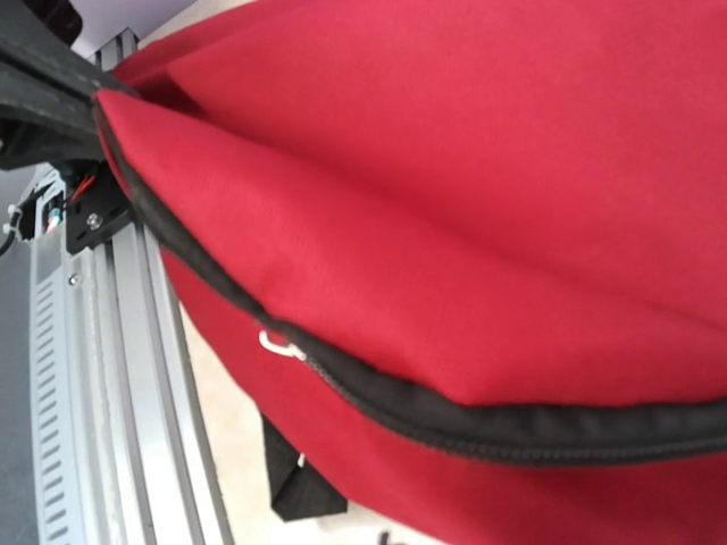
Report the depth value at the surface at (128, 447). 31.1 centimeters
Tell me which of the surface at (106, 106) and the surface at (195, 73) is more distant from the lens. The surface at (195, 73)
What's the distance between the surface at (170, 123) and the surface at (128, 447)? 24.4 centimeters
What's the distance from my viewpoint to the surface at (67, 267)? 41.9 centimeters
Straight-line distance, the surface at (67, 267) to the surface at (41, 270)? 3.6 centimeters
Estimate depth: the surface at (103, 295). 38.5 centimeters
